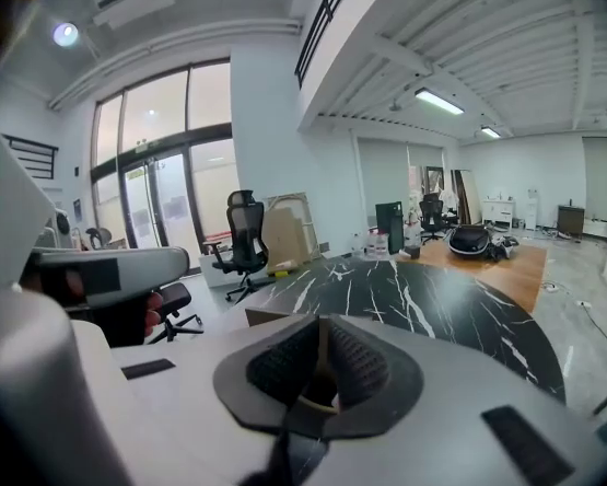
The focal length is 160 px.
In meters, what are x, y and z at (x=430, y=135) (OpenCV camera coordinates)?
(3.641, -3.137, 3.415)

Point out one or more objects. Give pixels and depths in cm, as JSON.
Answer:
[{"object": "table", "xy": [430, 301], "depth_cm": 35.6}]

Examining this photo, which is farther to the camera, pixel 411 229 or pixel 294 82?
pixel 411 229

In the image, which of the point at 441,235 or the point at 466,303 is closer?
the point at 466,303

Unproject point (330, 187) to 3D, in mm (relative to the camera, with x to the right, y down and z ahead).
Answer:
(549, -1132, 3231)

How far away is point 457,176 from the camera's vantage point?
372.3cm

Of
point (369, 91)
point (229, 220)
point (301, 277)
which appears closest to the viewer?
point (301, 277)

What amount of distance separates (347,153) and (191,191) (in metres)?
3.296

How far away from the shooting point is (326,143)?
3011mm

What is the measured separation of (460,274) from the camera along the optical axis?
0.414 meters

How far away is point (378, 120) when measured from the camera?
302.1cm

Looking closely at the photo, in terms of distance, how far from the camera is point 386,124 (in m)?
3.135

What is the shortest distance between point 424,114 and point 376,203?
94.10 inches

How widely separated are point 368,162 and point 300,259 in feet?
8.703

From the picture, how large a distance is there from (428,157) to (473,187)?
6.597ft

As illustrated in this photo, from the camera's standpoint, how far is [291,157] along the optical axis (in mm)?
2926

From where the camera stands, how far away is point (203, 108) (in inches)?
100.70

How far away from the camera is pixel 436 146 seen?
356.4cm
